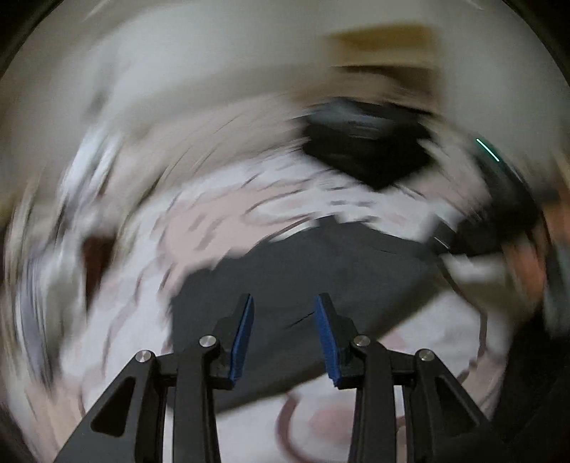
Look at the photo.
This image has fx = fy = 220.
Which of the spot at [228, 351] and the spot at [131, 113] is at the greater distance from the camera?
The spot at [131, 113].
What's the distance to the spot at [329, 289] from the camera position in meters?
0.247 metres.
Tell me how far it is between the spot at [228, 351] and the spot at [263, 150]. (Unit: meters)
0.736 metres.
Straight-line distance, the spot at [329, 289] to the spot at [131, 113] in meters?
1.200 metres.
